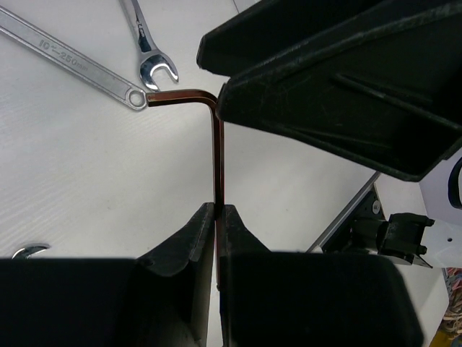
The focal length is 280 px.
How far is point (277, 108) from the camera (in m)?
0.089
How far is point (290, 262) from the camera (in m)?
0.034
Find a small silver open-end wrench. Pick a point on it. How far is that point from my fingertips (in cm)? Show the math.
Where the fingertips would meet: pixel (217, 210), depth ≈ 14.9 cm
Small silver open-end wrench: pixel (13, 25), depth ≈ 25.2 cm
Ahead = object depth − fingertip depth = 25.2 − 14.9 = 10.3 cm
Right of the fingertips ≈ -18.8 cm
Down from the fingertips ≈ -15.4 cm
Total distance = √(ahead² + right² + down²) = √(10.3² + (-18.8)² + (-15.4)²) = 26.4 cm
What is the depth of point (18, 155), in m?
0.262
